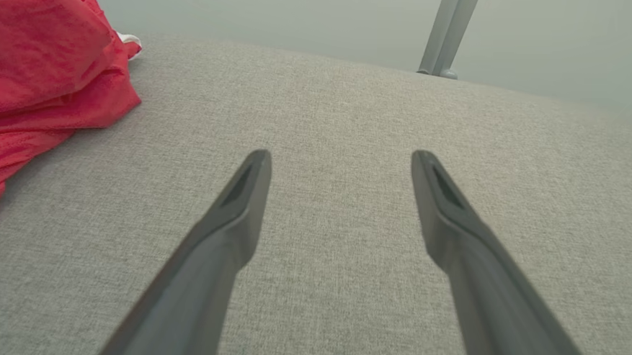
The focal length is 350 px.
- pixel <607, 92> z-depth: 67.7 centimetres.
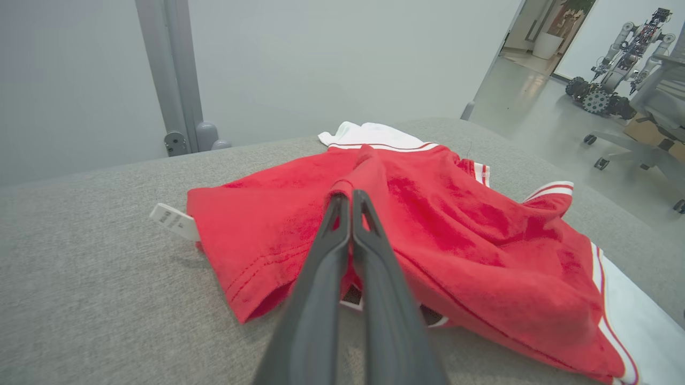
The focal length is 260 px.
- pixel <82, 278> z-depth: 13.0 centimetres.
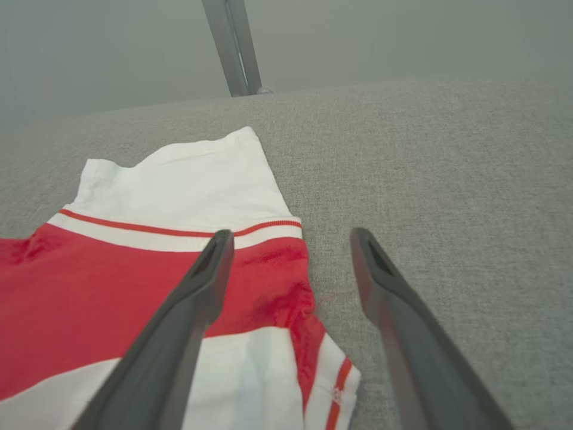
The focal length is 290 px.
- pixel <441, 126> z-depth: 21.8 centimetres.
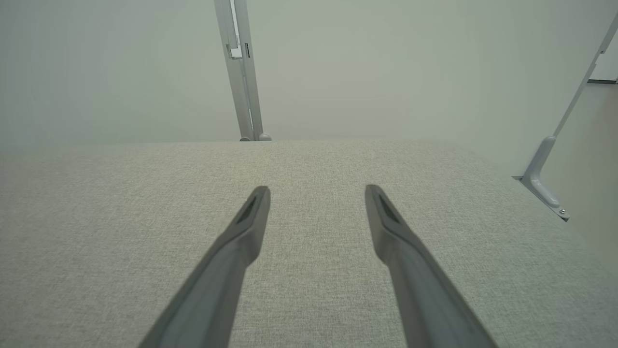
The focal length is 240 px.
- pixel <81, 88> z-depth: 60.6 centimetres.
